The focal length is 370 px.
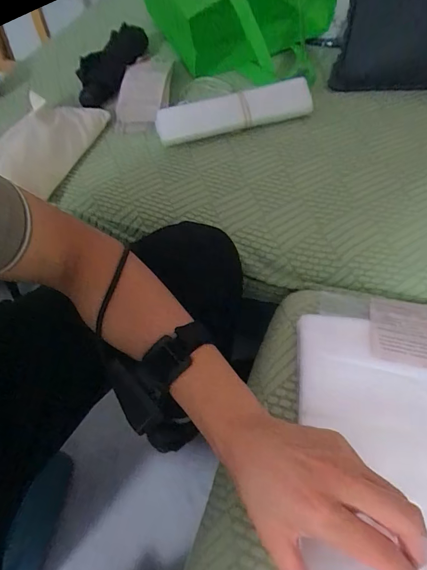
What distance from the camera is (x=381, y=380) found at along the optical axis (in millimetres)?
366

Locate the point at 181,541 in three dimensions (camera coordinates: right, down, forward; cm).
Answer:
(-6.0, 48.8, 69.8)

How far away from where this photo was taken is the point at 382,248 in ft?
1.582

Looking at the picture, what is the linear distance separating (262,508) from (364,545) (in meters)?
0.071

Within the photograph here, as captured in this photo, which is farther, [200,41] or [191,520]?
[200,41]

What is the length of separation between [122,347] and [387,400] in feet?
0.855

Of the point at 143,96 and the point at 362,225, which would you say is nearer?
the point at 362,225

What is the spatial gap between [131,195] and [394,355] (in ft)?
1.406

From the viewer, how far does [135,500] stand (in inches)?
29.04

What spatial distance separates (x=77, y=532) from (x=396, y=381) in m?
0.668

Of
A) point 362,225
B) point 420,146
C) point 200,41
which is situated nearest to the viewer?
point 362,225

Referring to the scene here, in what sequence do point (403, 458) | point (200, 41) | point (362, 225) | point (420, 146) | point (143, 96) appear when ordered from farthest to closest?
point (200, 41), point (143, 96), point (420, 146), point (362, 225), point (403, 458)

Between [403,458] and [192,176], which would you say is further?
[192,176]

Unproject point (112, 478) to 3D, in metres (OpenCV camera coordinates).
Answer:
(-0.206, 0.396, 0.754)

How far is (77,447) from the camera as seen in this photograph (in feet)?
2.521

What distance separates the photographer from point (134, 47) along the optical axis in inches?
29.39

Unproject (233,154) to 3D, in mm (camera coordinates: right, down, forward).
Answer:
(31, -206, 601)

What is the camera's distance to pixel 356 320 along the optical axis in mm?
418

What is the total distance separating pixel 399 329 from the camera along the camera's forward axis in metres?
0.407

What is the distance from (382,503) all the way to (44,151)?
63.8 cm

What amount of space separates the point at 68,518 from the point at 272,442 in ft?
2.042

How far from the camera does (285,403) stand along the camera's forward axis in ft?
1.265

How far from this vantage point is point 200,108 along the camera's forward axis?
2.077ft
